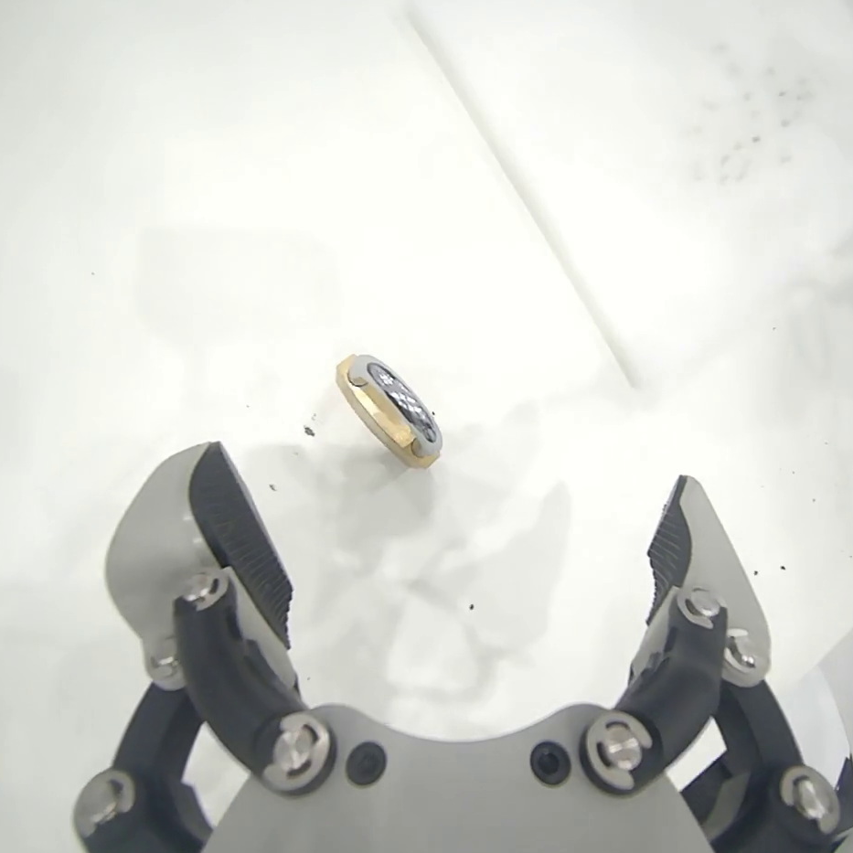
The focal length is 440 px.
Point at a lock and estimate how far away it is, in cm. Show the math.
Location: (389, 414)
Endpoints: (342, 361), (438, 457)
Apparent size = √((438 − 342)² + (457 − 361)²) = 136 px
Actual size ≈ 4.6 cm
Distance = focal length × actual size / apparent size = 440 × 4.6 / 136 = 14.9 cm
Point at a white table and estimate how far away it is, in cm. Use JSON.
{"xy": [174, 160], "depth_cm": 15.4}
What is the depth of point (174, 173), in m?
0.15
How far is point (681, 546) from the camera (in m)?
0.10
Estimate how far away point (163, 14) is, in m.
0.15
